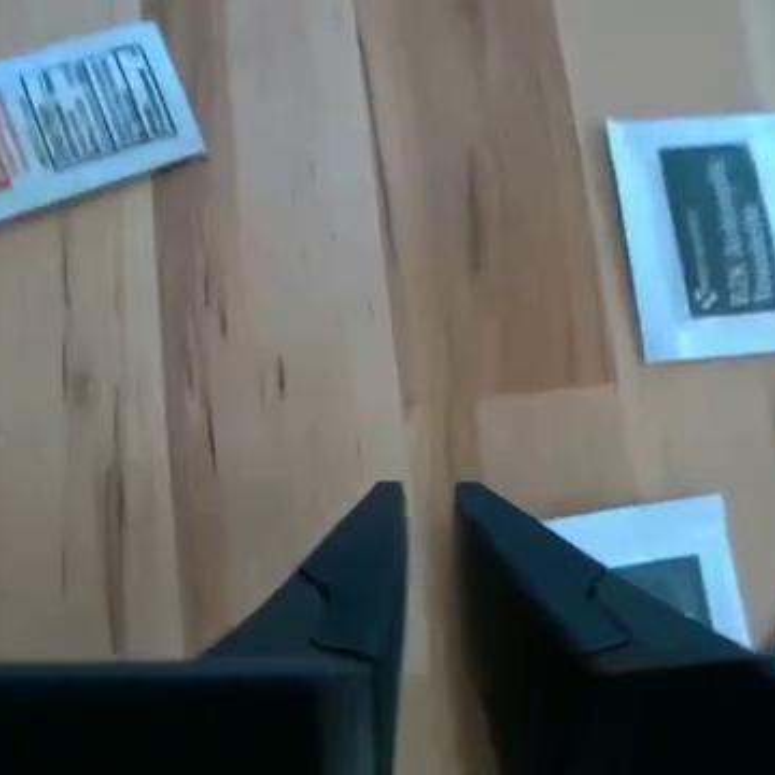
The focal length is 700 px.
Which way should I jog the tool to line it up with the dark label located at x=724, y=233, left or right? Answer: Right
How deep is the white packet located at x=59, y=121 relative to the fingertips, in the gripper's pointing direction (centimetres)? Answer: About 5.0 centimetres
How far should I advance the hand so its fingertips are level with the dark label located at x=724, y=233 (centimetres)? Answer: About 5.3 centimetres
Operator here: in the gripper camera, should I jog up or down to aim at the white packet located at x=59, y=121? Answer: Up
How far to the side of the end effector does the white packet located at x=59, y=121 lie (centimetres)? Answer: Left by 7.0 centimetres
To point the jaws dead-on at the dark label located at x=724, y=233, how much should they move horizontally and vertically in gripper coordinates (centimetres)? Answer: Right by 6.6 centimetres; up by 3.5 centimetres
